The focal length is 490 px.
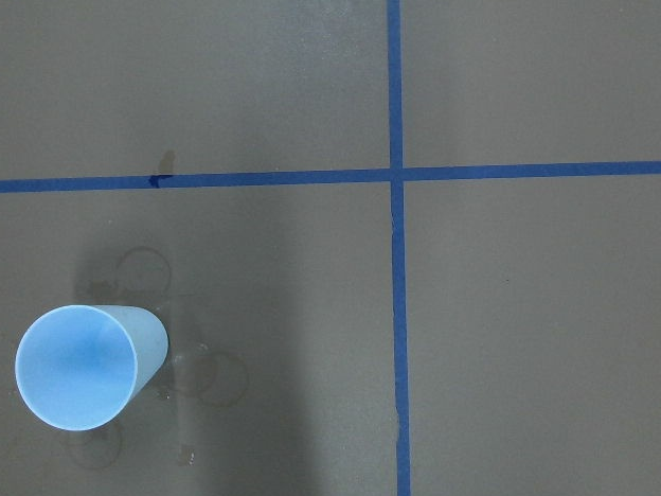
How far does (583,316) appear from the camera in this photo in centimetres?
37.1

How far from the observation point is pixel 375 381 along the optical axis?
1.231 feet

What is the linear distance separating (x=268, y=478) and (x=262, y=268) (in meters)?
0.16

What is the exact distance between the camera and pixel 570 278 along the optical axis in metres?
0.37

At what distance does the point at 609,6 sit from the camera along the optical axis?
1.214 feet

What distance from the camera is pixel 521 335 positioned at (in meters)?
0.37

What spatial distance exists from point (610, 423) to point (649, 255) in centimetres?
13.1

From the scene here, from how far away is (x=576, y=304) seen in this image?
14.62 inches

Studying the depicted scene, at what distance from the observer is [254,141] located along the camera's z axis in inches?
14.87

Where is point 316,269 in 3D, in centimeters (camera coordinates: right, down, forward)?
(-1.1, 1.7, 37.6)

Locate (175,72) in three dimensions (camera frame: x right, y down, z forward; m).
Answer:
(-0.121, -0.137, 0.379)

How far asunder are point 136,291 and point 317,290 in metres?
0.14

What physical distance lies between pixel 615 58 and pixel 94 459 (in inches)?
19.95

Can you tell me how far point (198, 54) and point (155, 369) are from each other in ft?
0.79

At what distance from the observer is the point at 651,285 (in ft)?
1.21

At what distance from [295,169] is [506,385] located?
0.23 metres

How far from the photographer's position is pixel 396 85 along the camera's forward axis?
1.229 feet

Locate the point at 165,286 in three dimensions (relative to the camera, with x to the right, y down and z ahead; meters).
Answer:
(-0.128, 0.030, 0.380)
